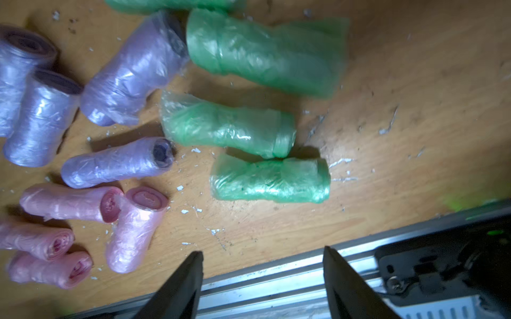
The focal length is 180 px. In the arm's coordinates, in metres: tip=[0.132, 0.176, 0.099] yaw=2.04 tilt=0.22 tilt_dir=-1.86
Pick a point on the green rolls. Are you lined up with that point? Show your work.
Green rolls: at (226, 129)
Where the gripper would land: (271, 196)
Offset right in the image: about -0.038 m
Offset up in the image: about 0.053 m
Image right, in the arm's axes = (cos(yaw), sin(yaw)) = (cos(2.04), sin(2.04)) = (-0.452, 0.892)
Image up, in the arm's axes = (-sin(yaw), cos(yaw)) = (-0.892, -0.452)
Move = offset right * image right + offset up * image up = -0.038 * (-0.452, 0.892) + 0.053 * (-0.892, -0.452) = (-0.030, -0.058) m
Target = tip + move = (0.132, 0.176) + (-0.030, -0.058) = (0.102, 0.118) m
Length of the move = sqrt((-0.030)^2 + (-0.058)^2) = 0.065 m
Lined up (within 0.02 m)? 0.065 >= 0.02, so no
